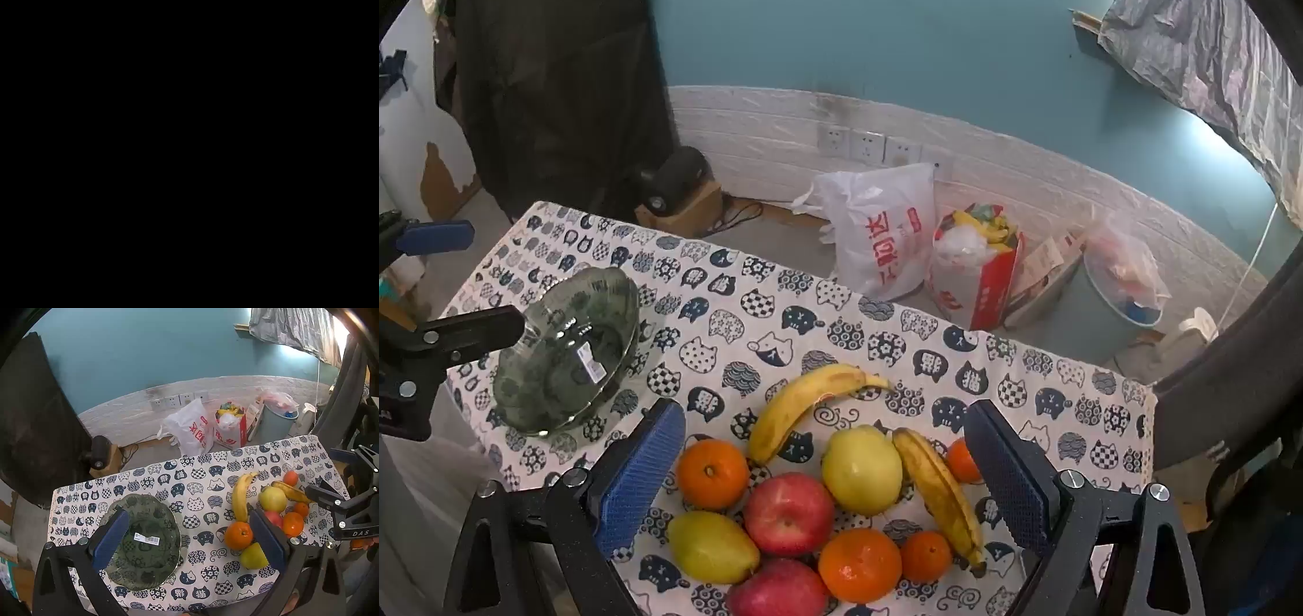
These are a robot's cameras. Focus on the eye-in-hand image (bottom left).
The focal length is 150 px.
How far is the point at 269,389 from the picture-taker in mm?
663

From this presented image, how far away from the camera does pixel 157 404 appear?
0.788 meters

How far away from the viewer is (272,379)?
27.55 inches

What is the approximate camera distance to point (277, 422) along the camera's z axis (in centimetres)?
71.9

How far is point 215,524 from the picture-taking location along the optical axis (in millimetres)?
329

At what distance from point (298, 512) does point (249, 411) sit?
0.720m

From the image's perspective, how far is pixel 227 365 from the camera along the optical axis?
63.4 cm

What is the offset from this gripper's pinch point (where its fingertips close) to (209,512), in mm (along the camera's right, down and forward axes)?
(51, 76, 216)

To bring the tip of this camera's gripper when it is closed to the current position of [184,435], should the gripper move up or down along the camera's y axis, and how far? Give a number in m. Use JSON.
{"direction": "up", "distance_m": 0.209}

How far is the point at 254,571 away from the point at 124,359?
37.82 inches

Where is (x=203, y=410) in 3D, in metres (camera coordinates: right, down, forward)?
(0.088, -0.334, 0.799)

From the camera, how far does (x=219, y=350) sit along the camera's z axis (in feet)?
1.843

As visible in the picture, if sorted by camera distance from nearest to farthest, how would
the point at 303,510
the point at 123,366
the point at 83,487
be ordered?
the point at 303,510, the point at 83,487, the point at 123,366

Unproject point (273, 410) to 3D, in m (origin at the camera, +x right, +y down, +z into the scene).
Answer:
(0.493, -0.332, 0.686)

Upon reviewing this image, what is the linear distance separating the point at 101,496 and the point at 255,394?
3.211 ft

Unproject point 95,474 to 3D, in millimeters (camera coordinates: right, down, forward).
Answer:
(-617, 45, 822)

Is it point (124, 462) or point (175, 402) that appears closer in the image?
point (175, 402)

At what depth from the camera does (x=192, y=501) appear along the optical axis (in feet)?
1.175

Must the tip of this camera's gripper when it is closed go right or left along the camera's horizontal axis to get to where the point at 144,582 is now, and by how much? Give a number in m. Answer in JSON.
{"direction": "left", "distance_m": 0.108}

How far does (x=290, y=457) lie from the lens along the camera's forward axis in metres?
0.405

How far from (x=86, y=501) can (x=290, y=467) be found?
0.697 m

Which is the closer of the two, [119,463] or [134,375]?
[134,375]

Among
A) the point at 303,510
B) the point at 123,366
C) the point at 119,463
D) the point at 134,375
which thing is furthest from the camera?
the point at 119,463

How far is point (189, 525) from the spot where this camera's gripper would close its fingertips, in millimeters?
215

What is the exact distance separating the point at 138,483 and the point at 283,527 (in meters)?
0.411

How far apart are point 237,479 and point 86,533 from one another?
0.511 meters

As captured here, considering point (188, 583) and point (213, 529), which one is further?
point (213, 529)
